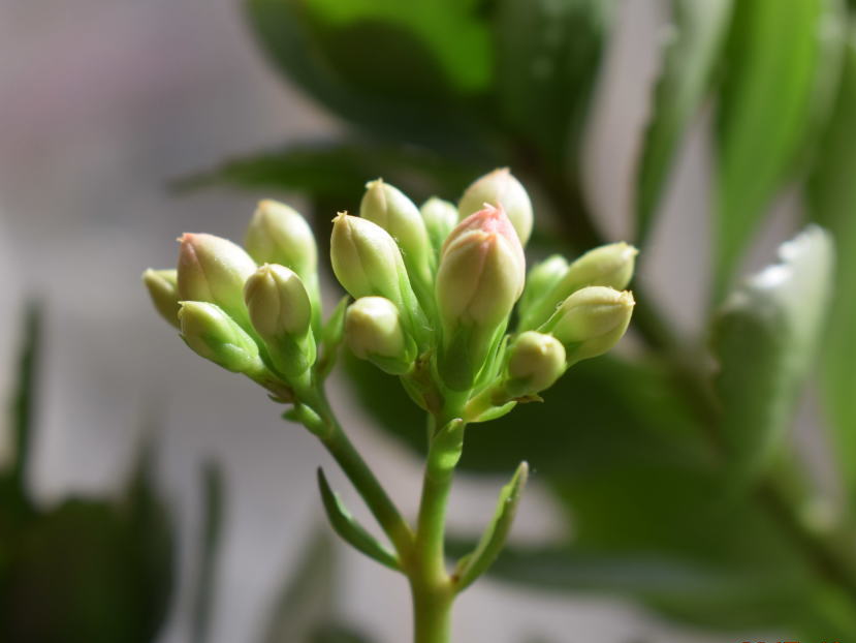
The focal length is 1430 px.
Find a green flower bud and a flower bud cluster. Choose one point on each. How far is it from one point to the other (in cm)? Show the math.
Green flower bud: at (477, 292), depth ≈ 9.2 cm
Flower bud cluster: at (402, 296), depth ≈ 9.7 cm
Offset across the image ≈ 0.5 cm
Depth offset = 9.7 - 9.2 = 0.5 cm
Distance = sqrt(offset across the image^2 + depth offset^2) = sqrt(0.5^2 + 0.5^2) = 0.7 cm
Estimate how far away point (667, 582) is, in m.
0.149
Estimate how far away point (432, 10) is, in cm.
13.0
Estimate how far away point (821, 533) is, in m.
0.158
